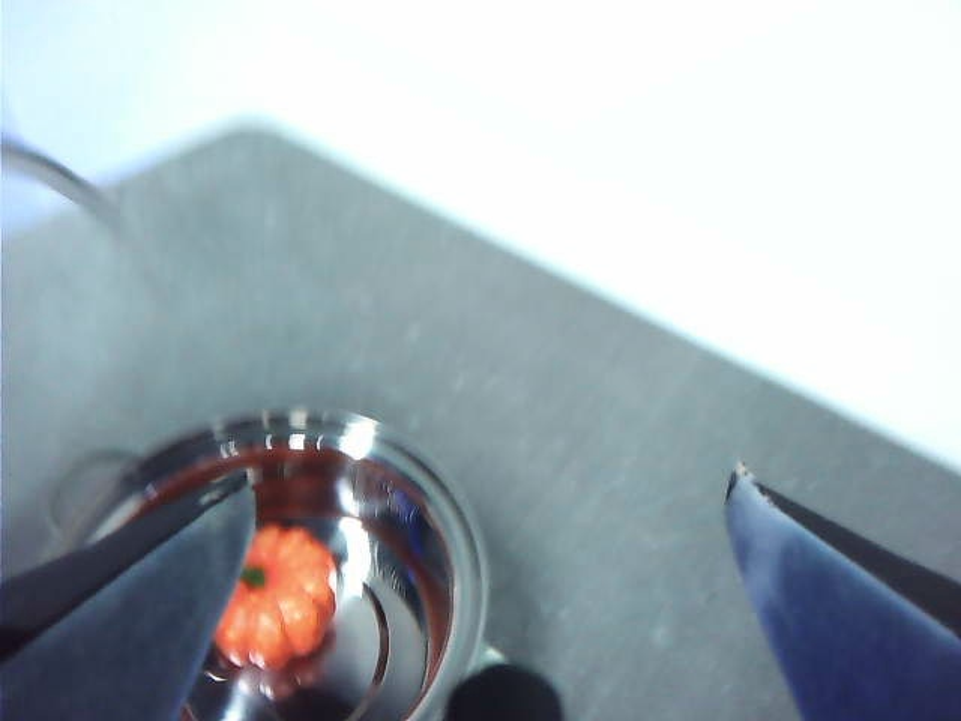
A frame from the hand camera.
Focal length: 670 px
1. If the orange pumpkin at 275,594 were pushed a little toward the right edge of the frame, would it get farther from the centre?
A) yes B) no
B
2. Would turning the camera to the left make the orange pumpkin at 275,594 drift toward the edge of the frame?
A) no B) yes
A
